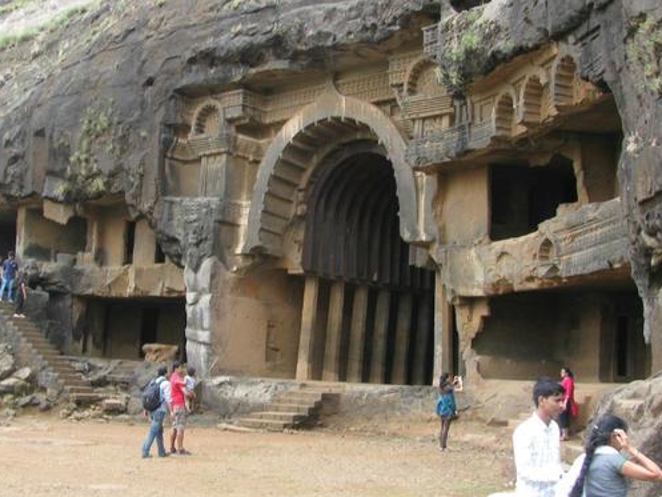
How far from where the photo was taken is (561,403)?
220 inches

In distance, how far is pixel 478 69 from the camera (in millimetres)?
17554

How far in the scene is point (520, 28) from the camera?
16.1 m

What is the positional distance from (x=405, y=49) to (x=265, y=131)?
492 cm

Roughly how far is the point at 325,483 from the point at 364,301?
13656mm

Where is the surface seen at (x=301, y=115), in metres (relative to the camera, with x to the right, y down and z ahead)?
(-0.70, -3.17, 23.33)

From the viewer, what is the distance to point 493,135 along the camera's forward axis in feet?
59.1

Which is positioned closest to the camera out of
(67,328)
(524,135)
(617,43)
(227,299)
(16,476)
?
(16,476)

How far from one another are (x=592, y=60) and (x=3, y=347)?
15946 millimetres

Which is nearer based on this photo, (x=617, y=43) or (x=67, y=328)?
(x=617, y=43)

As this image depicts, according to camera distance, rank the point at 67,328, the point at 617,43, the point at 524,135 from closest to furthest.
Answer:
the point at 617,43 → the point at 524,135 → the point at 67,328

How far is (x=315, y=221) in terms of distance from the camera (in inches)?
955

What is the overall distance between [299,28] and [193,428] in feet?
29.2

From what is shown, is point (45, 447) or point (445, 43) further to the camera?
point (445, 43)

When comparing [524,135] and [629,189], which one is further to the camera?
[524,135]

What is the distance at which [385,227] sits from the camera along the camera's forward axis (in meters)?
26.1

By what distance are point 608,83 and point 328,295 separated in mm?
12145

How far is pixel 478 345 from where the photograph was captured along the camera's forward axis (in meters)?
19.7

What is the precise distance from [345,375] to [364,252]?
3.17 metres

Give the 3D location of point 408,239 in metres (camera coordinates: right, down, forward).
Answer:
(1.60, -0.19, 20.44)

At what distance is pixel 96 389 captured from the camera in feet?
79.3

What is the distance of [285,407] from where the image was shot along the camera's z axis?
67.3 feet

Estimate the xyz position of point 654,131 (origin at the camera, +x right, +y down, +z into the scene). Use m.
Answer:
(4.06, -1.47, 12.52)
